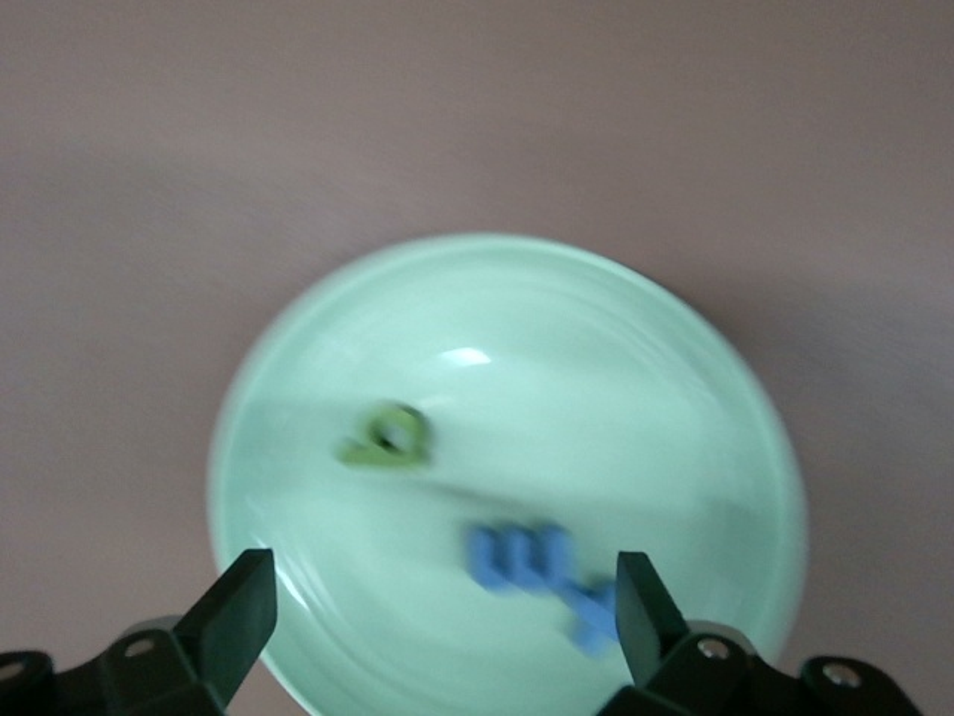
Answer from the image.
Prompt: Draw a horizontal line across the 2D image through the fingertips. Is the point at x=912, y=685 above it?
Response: no

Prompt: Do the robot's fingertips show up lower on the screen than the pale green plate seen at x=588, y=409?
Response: yes

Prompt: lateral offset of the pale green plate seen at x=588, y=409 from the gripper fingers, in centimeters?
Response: 4.8 centimeters to the right

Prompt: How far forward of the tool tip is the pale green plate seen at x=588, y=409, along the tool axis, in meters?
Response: 0.047 meters

